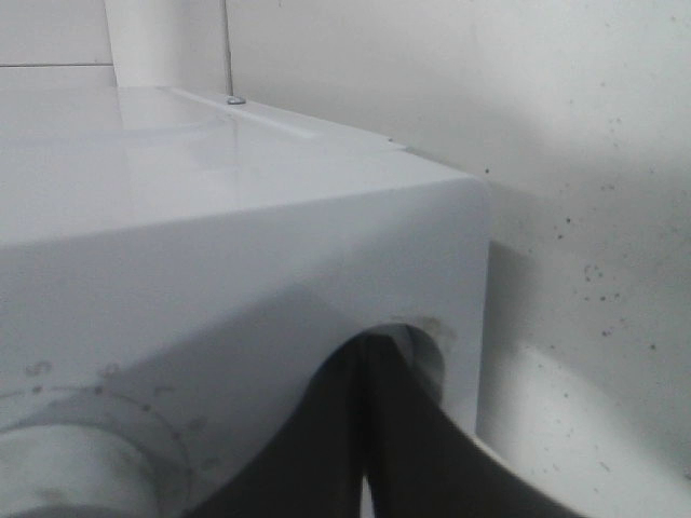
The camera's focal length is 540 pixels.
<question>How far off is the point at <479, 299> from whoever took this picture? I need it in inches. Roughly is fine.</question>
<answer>5 inches</answer>
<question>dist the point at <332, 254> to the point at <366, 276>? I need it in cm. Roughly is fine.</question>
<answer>1 centimeter</answer>
